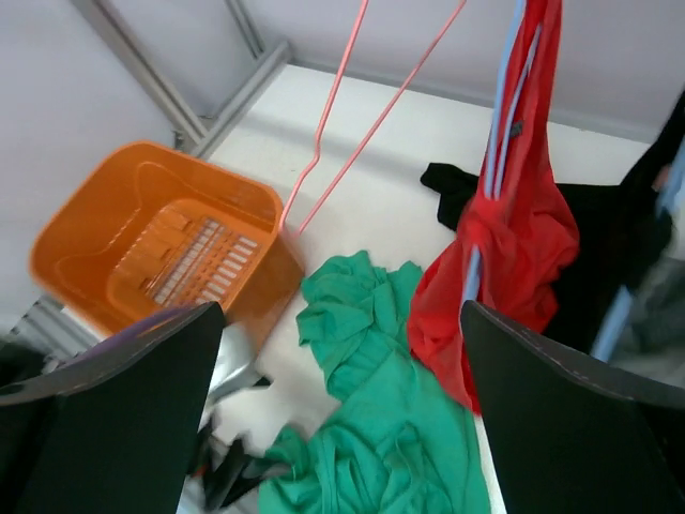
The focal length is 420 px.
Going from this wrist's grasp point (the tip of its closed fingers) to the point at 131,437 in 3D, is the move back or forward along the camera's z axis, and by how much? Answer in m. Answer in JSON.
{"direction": "back", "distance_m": 0.061}

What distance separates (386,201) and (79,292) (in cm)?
52.0

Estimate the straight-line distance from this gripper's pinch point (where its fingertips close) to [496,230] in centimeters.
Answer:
15.7

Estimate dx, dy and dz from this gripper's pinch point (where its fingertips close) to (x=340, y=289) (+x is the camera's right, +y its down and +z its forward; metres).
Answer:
(-0.003, 0.023, 0.479)

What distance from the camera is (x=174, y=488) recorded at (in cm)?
11.1

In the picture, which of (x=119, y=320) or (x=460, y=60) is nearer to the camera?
(x=119, y=320)

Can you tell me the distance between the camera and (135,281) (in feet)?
2.45

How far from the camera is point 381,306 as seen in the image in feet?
1.97

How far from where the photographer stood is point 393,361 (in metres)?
0.54

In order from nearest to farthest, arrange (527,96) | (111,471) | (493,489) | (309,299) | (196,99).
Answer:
(111,471) → (527,96) → (493,489) → (309,299) → (196,99)

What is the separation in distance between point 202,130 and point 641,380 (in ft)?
2.88

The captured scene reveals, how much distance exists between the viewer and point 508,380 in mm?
109

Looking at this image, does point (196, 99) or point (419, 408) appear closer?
point (419, 408)

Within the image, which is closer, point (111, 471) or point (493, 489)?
point (111, 471)

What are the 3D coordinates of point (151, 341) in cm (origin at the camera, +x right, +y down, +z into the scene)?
(-4.9, 2.0, 10.5)

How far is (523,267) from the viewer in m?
0.51

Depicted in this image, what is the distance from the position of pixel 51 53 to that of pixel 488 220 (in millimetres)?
755

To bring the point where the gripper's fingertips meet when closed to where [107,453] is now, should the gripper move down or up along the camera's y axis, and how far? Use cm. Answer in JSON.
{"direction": "down", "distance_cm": 2.0}

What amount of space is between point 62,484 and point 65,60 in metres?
0.83

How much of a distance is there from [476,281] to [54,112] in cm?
76.8

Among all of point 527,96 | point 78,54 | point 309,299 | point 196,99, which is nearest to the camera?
point 527,96

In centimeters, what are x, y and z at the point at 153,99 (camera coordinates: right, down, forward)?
(-34.5, -29.6, 75.2)

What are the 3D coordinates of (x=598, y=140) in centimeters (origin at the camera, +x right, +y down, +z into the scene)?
(41.2, -19.6, 66.8)

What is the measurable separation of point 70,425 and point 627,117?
2.683 feet

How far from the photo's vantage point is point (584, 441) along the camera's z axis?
0.07 metres

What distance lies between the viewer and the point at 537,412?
92mm

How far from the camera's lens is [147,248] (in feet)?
2.53
